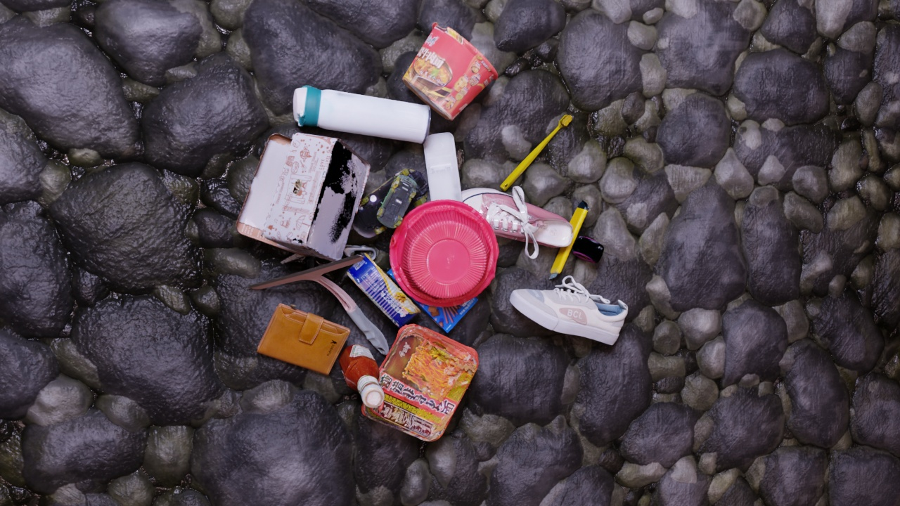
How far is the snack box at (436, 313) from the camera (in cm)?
116.9
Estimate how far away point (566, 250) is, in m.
1.22
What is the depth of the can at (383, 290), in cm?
112.2
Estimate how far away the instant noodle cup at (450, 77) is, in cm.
108.3
